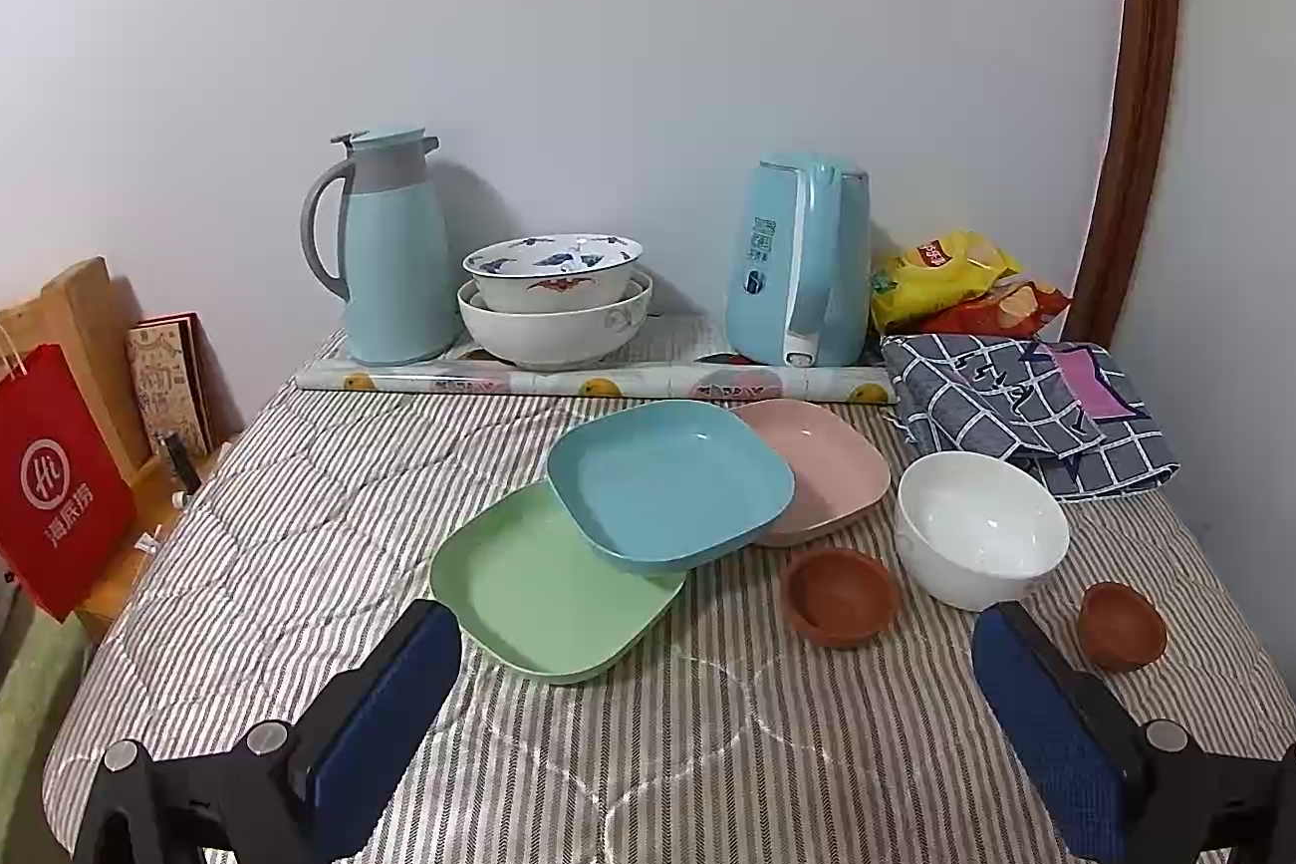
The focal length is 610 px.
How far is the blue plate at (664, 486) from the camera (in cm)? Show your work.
True size ≈ 13.3 cm
Edges: (580, 529), (755, 434)
Apparent size = √((755 − 580)² + (529 − 434)²) = 199 px
Depth = focal length × true size ÷ apparent size = 610 × 13.3 ÷ 199 = 40.8 cm
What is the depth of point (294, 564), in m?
0.354
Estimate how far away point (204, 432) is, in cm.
67.8
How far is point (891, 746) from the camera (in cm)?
29.0
